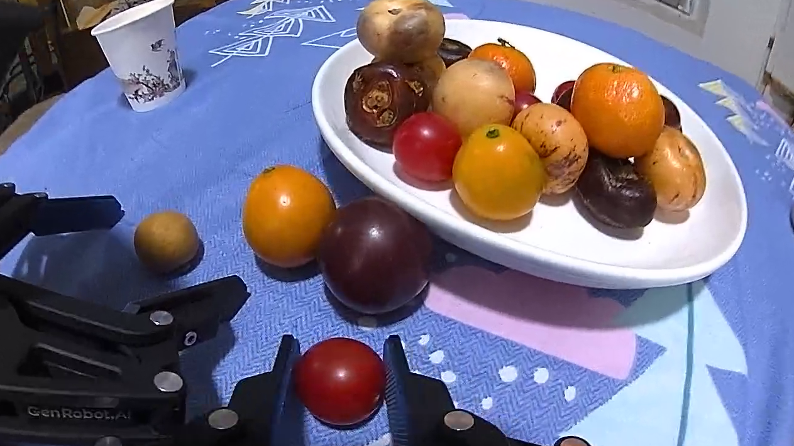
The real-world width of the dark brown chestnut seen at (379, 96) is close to 1.6 inches.
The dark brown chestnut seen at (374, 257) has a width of 1.5 inches.
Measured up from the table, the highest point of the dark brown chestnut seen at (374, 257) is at 1.5 inches.
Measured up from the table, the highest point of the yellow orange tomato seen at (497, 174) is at 1.8 inches.
